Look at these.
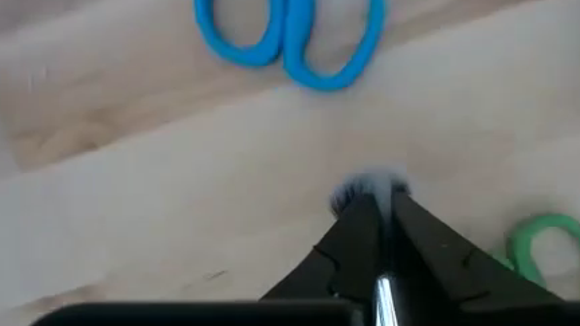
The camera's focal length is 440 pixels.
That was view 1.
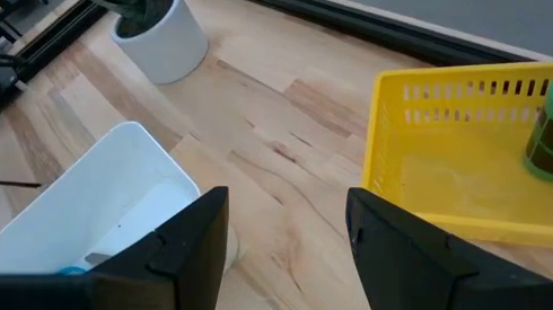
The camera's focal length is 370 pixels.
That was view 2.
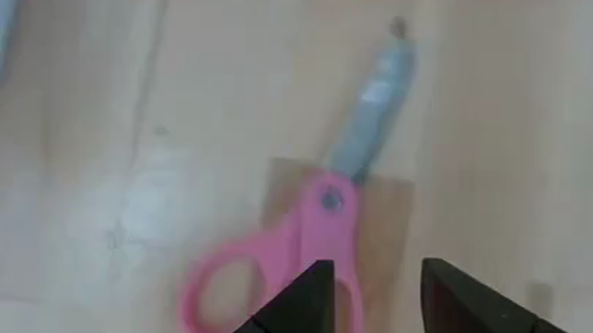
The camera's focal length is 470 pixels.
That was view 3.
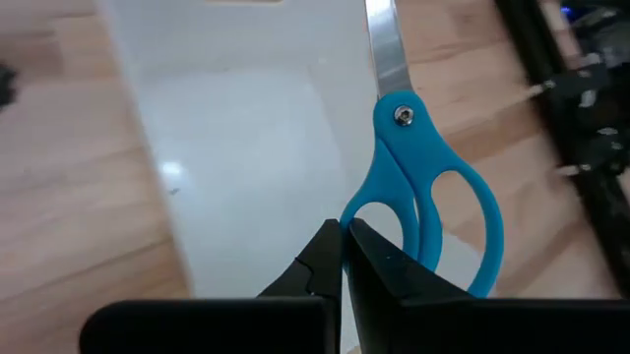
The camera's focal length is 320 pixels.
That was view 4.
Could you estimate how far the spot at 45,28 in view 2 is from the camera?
24.8 inches
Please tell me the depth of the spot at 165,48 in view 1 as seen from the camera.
5.7 inches
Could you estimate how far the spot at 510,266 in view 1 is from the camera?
5.4 inches
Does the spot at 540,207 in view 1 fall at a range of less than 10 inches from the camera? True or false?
True
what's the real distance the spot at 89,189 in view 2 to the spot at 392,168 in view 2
10.2 inches
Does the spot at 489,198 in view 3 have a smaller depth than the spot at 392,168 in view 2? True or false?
True
